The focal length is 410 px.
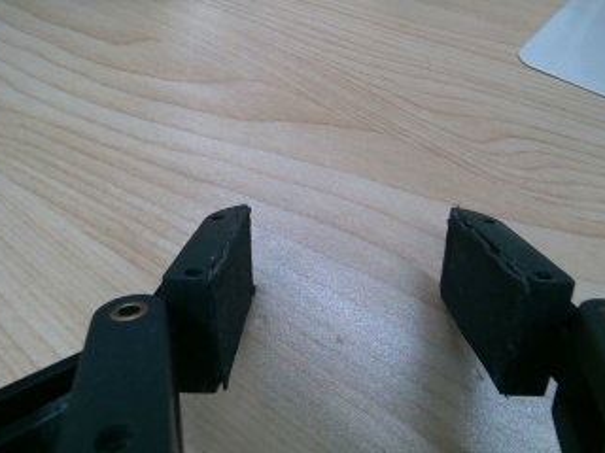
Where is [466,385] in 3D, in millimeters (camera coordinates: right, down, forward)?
(37, 36, 92)

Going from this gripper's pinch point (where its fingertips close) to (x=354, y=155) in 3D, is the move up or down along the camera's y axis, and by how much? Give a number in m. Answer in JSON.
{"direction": "up", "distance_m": 0.030}

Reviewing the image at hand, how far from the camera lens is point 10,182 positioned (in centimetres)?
13.1

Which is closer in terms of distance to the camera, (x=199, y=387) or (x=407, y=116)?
(x=199, y=387)

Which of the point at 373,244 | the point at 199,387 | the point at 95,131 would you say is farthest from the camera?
the point at 95,131

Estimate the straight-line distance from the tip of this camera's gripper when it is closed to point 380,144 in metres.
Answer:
0.046

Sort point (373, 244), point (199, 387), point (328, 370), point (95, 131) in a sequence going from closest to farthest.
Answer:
point (199, 387) → point (328, 370) → point (373, 244) → point (95, 131)

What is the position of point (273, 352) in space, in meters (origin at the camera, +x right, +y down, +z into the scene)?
(-0.007, 0.030, 0.098)

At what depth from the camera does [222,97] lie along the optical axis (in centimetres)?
15.5

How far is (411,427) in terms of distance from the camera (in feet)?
0.287

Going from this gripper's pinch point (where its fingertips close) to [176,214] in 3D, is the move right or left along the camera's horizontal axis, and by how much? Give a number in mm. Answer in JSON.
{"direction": "left", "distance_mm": 49}

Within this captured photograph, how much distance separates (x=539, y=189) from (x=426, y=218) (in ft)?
0.130

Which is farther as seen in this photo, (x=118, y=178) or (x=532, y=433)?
(x=118, y=178)

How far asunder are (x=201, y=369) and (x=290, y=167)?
7.7cm

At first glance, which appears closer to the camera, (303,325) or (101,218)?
(303,325)

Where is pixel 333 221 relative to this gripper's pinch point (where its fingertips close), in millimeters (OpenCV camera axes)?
(-3, -8, 8)

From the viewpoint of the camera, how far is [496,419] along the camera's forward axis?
0.088 metres

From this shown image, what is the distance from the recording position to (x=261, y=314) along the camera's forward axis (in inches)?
4.08

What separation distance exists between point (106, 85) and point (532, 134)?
159 mm

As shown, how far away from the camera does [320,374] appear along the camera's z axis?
0.095m

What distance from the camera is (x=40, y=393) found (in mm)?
65

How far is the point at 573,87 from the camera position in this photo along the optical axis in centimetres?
15.7

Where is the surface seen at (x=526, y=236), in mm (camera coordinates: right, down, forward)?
(65, 3, 116)

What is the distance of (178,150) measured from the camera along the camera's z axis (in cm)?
13.9

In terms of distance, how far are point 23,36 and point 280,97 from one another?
0.123 meters

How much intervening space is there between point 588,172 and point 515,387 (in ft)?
0.318
